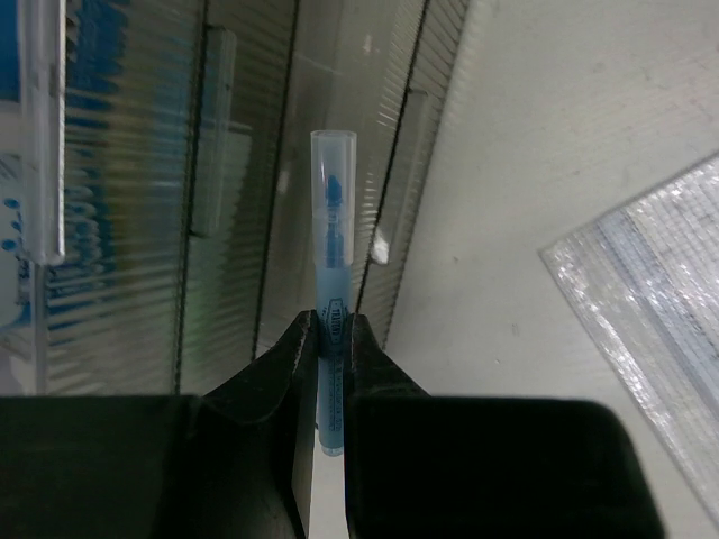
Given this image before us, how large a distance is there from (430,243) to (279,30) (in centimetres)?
12.0

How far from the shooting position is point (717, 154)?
17.2cm

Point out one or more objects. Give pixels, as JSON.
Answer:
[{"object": "blue highlighter", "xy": [333, 224]}, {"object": "clear plastic drawer box", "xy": [136, 168]}]

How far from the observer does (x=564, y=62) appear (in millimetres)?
190

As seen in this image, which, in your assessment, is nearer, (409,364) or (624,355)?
(624,355)

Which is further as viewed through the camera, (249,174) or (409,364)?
(409,364)

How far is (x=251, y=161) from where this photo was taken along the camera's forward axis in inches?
7.03

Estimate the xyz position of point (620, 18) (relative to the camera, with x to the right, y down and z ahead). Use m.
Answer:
(0.111, -0.105, 0.179)

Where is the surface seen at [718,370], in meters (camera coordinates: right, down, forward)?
(0.152, 0.040, 0.181)

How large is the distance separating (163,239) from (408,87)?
107mm

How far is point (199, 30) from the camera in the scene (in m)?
0.141

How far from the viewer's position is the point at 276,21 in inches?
6.78

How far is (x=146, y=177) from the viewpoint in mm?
141

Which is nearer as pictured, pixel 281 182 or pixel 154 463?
pixel 154 463

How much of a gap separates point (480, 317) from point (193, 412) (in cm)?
20.0

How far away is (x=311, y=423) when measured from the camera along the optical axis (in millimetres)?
124

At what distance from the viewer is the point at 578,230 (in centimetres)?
19.6

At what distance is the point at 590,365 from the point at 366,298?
10.9cm
